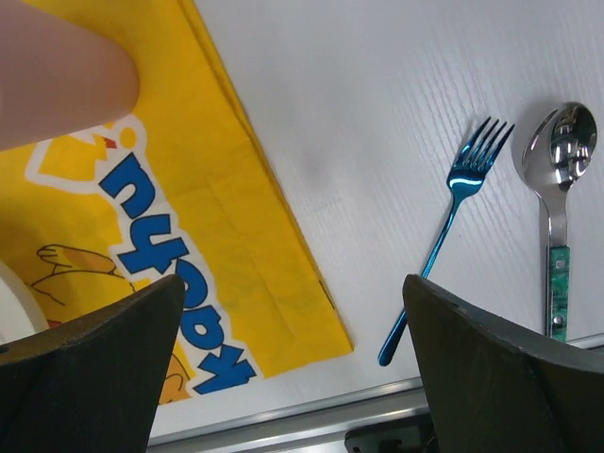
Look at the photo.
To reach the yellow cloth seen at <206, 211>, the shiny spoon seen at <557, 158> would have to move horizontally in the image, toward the left.
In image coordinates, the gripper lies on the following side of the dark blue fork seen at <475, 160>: left.
